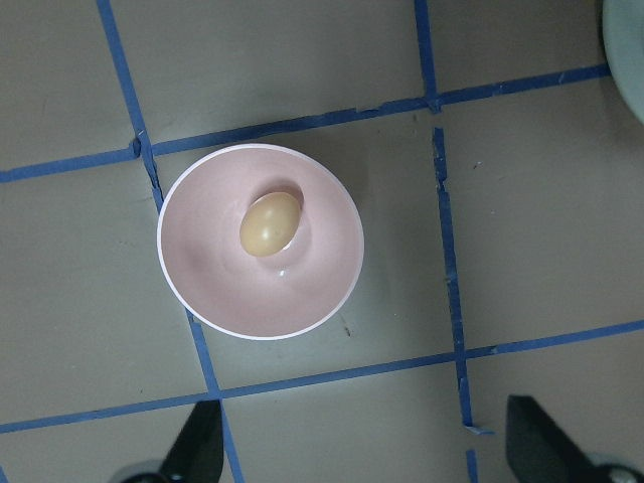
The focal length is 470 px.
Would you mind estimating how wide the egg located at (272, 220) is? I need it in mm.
40 mm
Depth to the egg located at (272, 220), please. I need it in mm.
362 mm
